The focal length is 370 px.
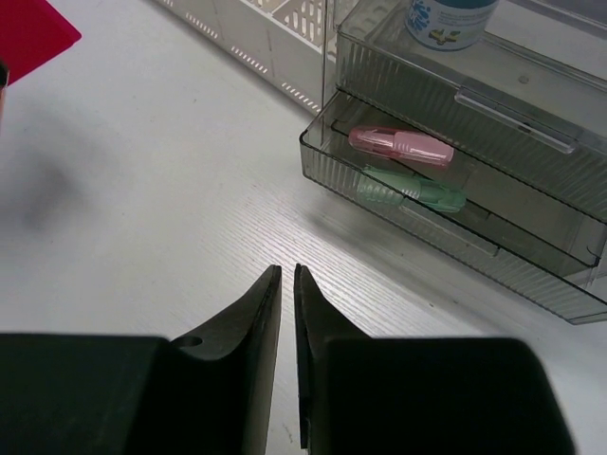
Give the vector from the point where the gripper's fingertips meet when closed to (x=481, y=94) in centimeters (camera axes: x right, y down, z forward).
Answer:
(11.0, -9.7, 6.5)

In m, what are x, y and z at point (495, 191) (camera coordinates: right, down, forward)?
(0.161, -0.035, 0.311)

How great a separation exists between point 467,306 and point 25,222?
0.432m

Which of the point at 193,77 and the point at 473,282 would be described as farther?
the point at 193,77

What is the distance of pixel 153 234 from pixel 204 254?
0.184 ft

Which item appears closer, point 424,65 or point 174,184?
point 424,65

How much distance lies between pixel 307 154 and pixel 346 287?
0.128m

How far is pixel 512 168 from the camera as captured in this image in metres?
0.245

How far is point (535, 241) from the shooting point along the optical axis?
301 millimetres

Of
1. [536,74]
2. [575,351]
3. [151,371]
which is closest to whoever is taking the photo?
[151,371]

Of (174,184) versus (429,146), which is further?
(174,184)

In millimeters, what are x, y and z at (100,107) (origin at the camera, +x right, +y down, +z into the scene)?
(-229, -141, 414)

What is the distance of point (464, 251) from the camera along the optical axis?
26.1cm

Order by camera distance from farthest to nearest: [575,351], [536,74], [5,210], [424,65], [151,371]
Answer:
[5,210]
[575,351]
[536,74]
[424,65]
[151,371]

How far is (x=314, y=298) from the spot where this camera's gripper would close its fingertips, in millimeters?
38

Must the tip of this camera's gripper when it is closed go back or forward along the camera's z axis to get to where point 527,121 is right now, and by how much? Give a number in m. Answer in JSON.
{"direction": "forward", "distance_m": 0.058}

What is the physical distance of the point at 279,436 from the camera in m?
0.296

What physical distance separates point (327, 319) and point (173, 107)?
38.9 cm

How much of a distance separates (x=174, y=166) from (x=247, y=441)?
0.345 meters

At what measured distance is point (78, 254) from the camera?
0.354 meters

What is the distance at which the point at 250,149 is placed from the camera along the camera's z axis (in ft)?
1.280

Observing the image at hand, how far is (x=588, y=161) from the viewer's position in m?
0.205

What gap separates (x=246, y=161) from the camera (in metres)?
0.385

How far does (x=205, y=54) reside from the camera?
17.20 inches

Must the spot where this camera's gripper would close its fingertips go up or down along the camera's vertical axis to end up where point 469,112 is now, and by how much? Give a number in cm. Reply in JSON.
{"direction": "up", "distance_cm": 9.0}

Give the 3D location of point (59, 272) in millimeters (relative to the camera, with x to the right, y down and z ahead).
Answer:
(-231, 37, 348)

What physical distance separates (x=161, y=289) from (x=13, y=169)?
0.219 metres
